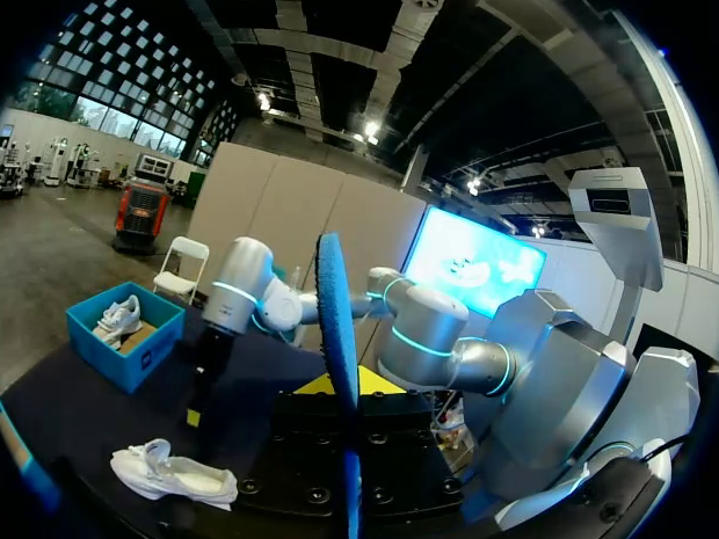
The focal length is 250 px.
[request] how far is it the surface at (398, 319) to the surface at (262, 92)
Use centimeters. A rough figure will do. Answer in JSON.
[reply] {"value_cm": 756}
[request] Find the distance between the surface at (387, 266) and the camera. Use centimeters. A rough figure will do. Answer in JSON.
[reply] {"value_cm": 229}
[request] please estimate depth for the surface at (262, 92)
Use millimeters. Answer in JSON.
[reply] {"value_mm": 5218}
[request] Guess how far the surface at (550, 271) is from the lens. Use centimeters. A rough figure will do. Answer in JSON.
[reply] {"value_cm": 168}
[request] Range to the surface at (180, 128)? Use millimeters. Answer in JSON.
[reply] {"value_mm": 4819}
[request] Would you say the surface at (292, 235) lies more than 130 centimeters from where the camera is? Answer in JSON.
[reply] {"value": true}
